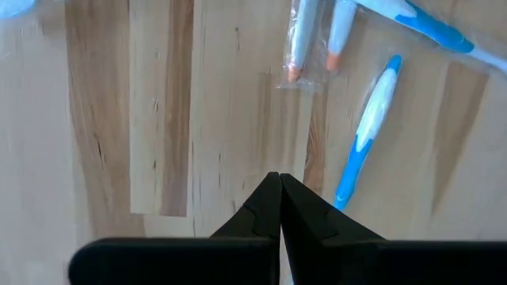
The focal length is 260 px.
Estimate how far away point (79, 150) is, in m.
0.191
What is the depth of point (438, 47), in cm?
18.1
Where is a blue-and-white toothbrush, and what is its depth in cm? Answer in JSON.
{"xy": [449, 36], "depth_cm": 17.1}
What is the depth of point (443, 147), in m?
0.194
